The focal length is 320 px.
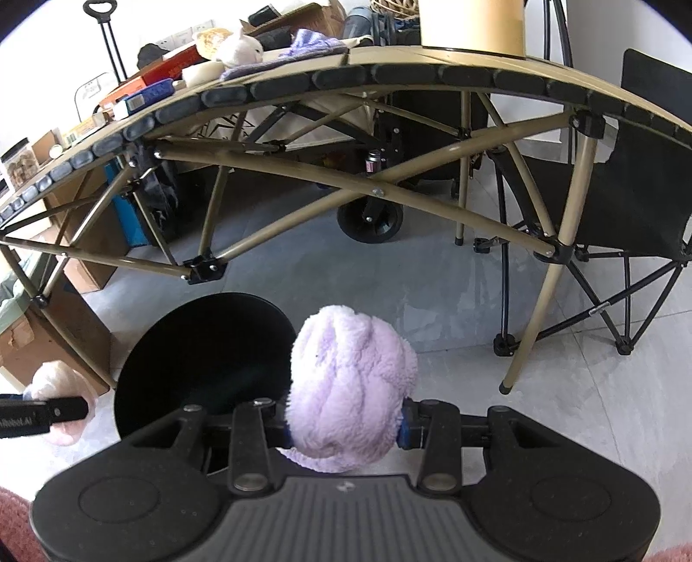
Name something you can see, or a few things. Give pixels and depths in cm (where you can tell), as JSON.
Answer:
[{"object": "fluffy lilac cloth", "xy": [350, 389], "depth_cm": 9.9}, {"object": "black folding chair", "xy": [627, 208]}, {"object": "tan folding table", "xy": [389, 71], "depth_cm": 12.0}, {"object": "plastic bag", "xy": [61, 389]}]

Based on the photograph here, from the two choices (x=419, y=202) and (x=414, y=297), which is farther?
(x=414, y=297)

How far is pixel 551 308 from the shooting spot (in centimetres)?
61.8

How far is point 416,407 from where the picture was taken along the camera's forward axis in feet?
0.335

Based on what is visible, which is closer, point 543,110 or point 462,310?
point 462,310

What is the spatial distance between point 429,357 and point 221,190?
17.79 inches

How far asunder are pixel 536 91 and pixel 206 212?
47.68 inches

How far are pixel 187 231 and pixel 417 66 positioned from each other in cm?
110.5

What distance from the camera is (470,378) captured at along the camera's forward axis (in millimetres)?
542

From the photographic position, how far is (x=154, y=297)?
810 millimetres

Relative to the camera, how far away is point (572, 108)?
187 millimetres

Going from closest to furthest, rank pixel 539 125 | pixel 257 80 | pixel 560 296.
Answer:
pixel 257 80 → pixel 539 125 → pixel 560 296

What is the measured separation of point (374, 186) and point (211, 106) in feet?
0.496

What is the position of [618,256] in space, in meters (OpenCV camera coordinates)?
(0.624, -0.128, 0.536)

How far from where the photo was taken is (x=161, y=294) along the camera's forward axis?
2.668 feet

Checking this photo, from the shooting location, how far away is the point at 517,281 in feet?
2.241

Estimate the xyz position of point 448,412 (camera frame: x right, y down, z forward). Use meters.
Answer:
(0.030, 0.030, 0.089)

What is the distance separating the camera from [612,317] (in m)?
0.572
